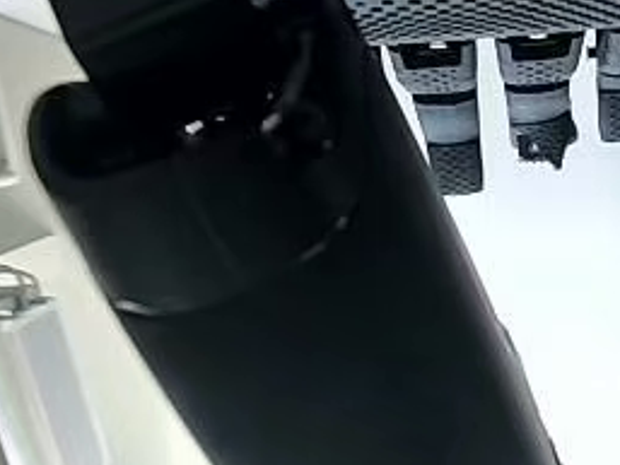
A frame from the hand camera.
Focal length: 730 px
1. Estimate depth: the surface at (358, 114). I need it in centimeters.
5.9cm
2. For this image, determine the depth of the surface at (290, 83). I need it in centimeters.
5.7cm
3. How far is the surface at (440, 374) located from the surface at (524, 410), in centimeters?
1.2cm
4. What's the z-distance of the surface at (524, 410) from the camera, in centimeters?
7.0cm
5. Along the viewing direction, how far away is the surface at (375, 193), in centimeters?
6.0cm
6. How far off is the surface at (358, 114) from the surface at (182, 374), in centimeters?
2.8cm
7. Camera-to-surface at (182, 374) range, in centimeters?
6.7cm
